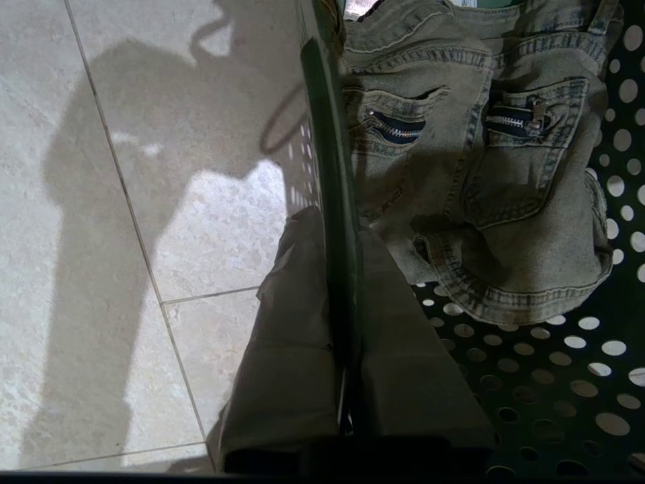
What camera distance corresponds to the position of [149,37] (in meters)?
0.397

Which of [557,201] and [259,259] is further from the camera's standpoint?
[259,259]

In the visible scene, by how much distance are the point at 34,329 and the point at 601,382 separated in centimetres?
55.1

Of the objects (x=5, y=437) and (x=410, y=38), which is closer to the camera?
(x=410, y=38)

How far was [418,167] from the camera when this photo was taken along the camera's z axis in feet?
1.170

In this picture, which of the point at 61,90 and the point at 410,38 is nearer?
the point at 410,38

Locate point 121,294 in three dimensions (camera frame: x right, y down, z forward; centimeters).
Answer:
(-23.1, 5.9, 47.9)

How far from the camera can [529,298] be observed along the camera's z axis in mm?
321

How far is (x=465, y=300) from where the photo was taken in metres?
0.341

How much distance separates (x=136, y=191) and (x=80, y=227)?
0.075m

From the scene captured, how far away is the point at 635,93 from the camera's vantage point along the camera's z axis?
0.315 meters

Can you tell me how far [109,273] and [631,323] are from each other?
1.563 ft

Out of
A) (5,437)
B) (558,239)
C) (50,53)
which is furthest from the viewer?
(5,437)

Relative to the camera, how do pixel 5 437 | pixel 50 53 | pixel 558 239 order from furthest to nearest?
1. pixel 5 437
2. pixel 50 53
3. pixel 558 239

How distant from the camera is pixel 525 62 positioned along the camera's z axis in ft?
1.110

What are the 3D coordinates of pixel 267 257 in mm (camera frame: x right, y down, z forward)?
(-63, 17, 480)

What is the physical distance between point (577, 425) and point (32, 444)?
621 mm

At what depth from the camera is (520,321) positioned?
12.77 inches

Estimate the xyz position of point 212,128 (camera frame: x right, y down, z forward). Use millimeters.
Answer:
(-112, -114, 431)

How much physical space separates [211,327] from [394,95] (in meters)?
0.330

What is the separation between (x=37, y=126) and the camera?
40.9cm

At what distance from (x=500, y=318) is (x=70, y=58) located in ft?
1.443

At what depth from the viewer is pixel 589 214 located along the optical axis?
1.032ft
